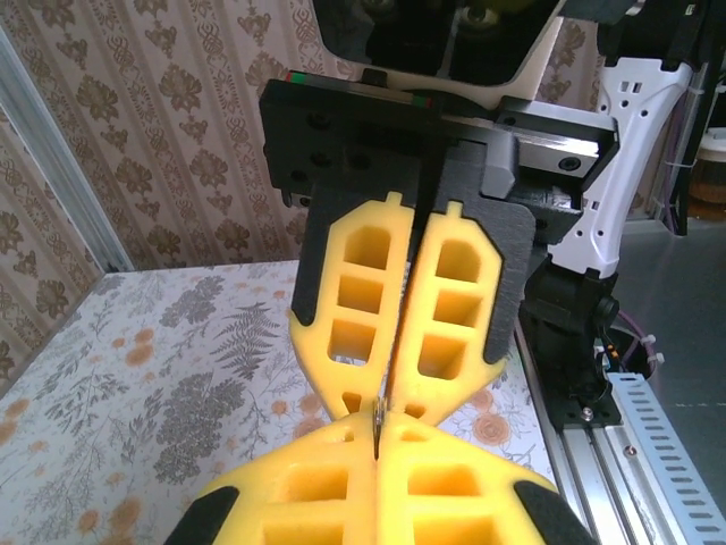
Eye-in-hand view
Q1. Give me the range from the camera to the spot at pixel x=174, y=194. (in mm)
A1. 798

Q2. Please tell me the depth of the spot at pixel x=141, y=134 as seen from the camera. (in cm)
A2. 73.0

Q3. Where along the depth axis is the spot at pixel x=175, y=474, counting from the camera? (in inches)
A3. 19.1

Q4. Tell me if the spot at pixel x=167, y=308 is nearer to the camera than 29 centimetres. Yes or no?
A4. No.

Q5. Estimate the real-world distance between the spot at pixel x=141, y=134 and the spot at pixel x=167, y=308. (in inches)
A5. 11.5

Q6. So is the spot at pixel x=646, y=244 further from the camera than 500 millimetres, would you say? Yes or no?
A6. Yes.

